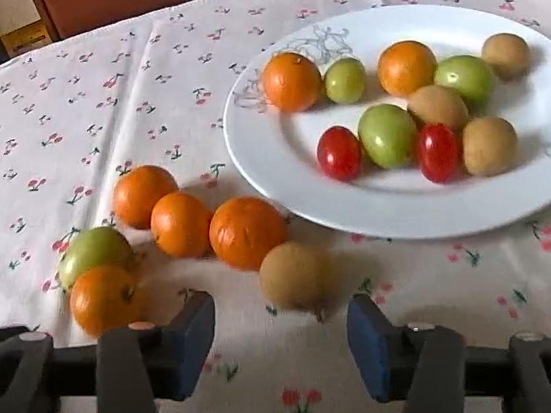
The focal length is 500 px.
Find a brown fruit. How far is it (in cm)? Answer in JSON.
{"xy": [297, 278], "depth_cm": 18.5}
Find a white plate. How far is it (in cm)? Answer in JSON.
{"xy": [540, 199], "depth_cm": 19.1}
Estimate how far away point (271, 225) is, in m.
0.205
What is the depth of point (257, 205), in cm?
21.1
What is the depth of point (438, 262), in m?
0.197
